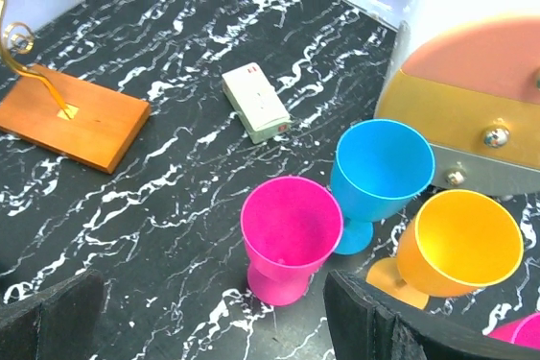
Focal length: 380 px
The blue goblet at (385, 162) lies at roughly 38 cm from the camera.
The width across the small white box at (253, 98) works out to 6 cm.
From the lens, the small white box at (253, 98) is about 52 cm away.
